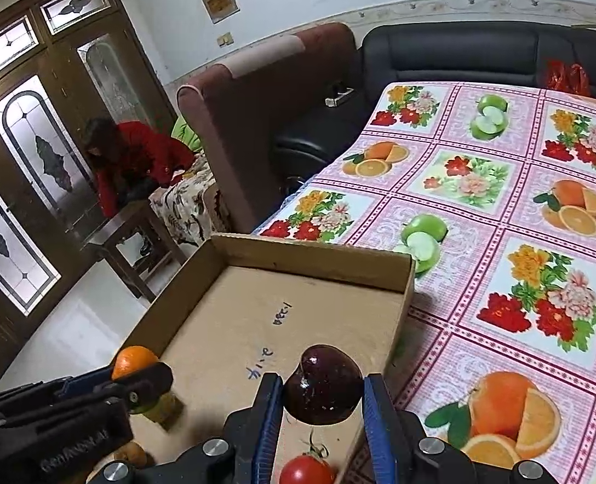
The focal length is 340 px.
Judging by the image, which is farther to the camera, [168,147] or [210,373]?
[168,147]

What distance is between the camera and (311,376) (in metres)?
0.12

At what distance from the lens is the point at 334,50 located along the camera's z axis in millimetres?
1528

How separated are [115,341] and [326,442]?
6.271ft

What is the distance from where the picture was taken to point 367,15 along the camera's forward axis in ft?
4.93

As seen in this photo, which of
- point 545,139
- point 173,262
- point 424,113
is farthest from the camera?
point 173,262

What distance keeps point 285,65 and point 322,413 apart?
1500 millimetres

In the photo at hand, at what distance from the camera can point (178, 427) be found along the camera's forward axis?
21.6 centimetres

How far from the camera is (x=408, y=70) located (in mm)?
1334

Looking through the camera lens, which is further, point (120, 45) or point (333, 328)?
point (120, 45)

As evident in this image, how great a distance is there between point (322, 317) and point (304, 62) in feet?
4.82

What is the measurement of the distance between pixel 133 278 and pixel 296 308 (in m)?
1.70

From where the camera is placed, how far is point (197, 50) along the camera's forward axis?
244.7 centimetres

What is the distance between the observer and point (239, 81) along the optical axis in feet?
3.99

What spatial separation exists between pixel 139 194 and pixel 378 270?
6.999 feet

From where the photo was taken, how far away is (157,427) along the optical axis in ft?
0.72

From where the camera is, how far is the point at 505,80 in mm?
1059

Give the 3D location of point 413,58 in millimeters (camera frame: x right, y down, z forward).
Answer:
(488, -841, 1286)

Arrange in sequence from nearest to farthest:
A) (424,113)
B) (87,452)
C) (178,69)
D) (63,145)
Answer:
(87,452) < (424,113) < (63,145) < (178,69)

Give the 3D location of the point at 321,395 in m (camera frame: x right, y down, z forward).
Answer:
(0.008, 0.055, 0.112)

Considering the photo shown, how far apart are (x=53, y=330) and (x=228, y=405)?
275.1 cm

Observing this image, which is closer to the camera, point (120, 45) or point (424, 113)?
point (424, 113)

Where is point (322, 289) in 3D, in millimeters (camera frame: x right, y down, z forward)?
(21, 40, 282)
